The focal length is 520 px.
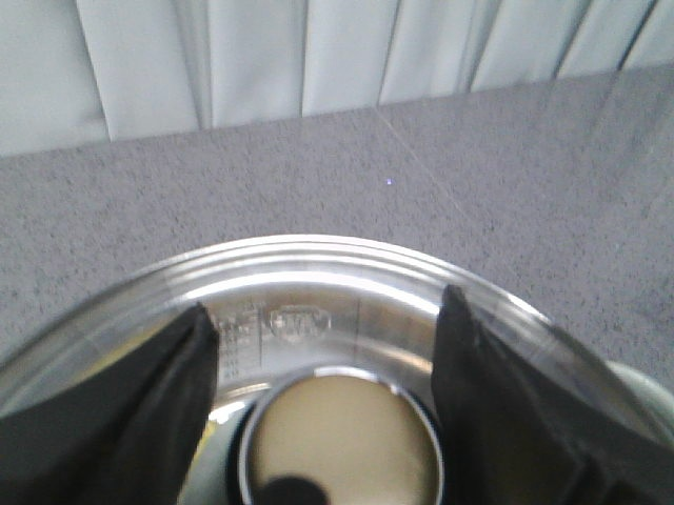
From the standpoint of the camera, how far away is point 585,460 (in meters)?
0.065

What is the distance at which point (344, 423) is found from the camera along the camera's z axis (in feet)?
0.493

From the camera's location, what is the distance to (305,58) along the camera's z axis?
1.686 ft

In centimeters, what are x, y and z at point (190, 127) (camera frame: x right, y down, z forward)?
(-14.4, -9.9, 50.5)

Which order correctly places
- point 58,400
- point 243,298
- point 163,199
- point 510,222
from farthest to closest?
point 510,222, point 163,199, point 243,298, point 58,400

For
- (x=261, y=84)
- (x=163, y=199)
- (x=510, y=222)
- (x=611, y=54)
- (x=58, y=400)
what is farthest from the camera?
(x=611, y=54)

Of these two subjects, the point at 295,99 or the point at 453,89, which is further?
the point at 453,89

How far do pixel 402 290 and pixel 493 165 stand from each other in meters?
0.346

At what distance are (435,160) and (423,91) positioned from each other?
125mm

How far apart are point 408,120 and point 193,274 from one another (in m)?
0.410

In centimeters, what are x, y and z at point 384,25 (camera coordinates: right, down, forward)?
(4.7, -20.2, 51.4)

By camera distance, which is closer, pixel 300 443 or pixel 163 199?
pixel 300 443

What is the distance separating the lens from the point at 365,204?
457 millimetres

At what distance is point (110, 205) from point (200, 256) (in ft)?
0.813

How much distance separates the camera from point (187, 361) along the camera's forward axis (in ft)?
0.314

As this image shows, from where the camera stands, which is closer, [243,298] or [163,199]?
[243,298]

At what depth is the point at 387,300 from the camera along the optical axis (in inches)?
8.58

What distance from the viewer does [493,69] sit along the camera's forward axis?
624 mm

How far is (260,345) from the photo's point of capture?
232mm

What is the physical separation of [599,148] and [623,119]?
0.090m

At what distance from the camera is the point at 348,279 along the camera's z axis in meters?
0.220

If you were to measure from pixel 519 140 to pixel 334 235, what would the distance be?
264 millimetres

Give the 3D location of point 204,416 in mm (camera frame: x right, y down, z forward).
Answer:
(-27, 37, 104)
